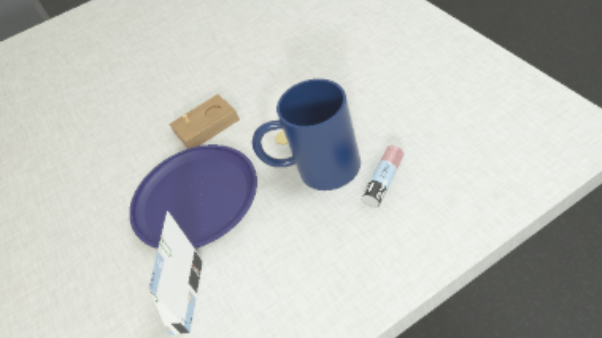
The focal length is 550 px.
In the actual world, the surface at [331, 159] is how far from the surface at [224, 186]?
14.0 centimeters
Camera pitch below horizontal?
48 degrees
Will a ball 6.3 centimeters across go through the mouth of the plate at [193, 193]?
Yes
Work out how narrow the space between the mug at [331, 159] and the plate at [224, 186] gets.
2.5 centimeters
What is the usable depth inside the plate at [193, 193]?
0.8 centimeters
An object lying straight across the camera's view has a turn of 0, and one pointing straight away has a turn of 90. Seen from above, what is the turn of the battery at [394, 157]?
62 degrees
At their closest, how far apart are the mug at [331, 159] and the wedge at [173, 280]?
11.0 centimeters
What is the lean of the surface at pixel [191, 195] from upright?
90 degrees
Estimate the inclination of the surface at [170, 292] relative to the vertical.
0 degrees
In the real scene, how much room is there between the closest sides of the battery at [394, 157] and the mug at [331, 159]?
2.2 centimeters
